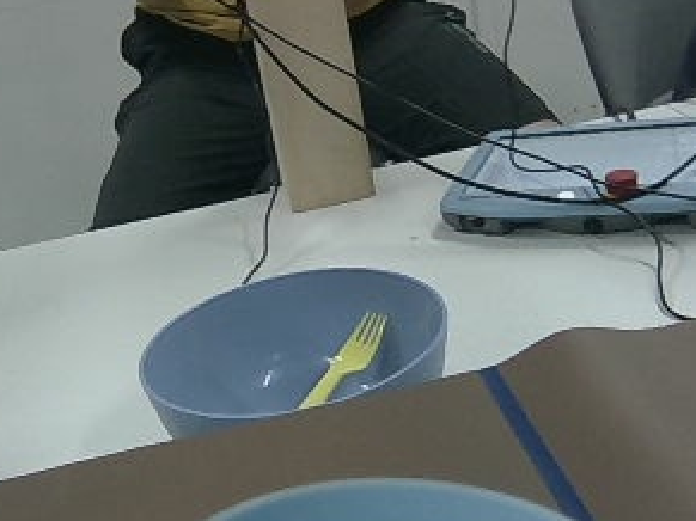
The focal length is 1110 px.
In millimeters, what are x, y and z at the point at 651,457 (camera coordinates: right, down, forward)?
(136, 89, 505)

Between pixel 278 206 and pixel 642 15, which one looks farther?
pixel 642 15

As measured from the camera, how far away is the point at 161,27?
156.8 cm

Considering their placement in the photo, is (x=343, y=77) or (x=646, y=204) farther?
(x=343, y=77)

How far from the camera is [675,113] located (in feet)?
3.967

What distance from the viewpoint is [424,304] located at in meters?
0.727

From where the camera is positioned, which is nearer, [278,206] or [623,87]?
[278,206]

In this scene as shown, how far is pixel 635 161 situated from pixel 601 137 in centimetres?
8.6

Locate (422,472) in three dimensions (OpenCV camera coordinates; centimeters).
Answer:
(3.5, 10.0, 52.7)

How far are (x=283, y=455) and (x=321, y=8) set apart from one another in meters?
0.663

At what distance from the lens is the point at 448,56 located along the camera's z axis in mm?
1445

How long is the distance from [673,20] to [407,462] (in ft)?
4.067

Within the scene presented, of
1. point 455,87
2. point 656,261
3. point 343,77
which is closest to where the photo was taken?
point 656,261

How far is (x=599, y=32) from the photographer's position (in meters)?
1.572

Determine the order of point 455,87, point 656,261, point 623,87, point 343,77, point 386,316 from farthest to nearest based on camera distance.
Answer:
1. point 623,87
2. point 455,87
3. point 343,77
4. point 656,261
5. point 386,316

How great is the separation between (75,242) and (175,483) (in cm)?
71.6

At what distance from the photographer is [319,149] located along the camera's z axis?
116.0 cm

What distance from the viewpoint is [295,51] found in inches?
44.36

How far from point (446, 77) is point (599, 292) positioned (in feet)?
1.976

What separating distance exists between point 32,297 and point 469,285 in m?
0.443

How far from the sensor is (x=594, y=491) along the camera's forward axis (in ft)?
1.611

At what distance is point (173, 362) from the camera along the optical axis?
28.34 inches

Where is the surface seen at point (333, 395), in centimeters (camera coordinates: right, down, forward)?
(-1.0, 8.9, 72.9)
